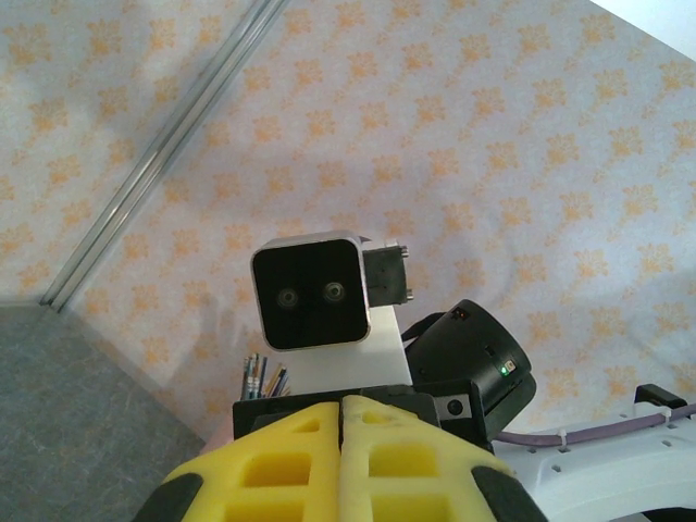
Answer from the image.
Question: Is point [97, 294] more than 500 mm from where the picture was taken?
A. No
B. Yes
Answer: B

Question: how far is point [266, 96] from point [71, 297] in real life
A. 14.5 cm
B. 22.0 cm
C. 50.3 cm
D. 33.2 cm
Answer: C

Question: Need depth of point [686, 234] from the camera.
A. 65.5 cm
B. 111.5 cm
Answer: A

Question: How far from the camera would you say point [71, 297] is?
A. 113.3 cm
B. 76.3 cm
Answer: B

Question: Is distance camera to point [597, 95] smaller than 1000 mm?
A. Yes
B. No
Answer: A

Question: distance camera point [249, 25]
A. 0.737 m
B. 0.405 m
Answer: A

